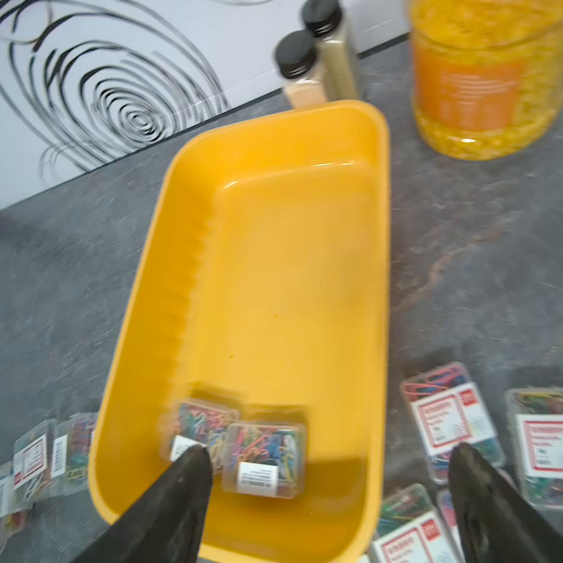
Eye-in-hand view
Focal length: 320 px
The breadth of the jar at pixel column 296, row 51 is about 3.8 centimetres.
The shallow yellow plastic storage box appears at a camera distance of 33.7 centimetres.
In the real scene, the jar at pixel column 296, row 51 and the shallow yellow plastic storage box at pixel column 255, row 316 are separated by 24.4 centimetres, point to point.
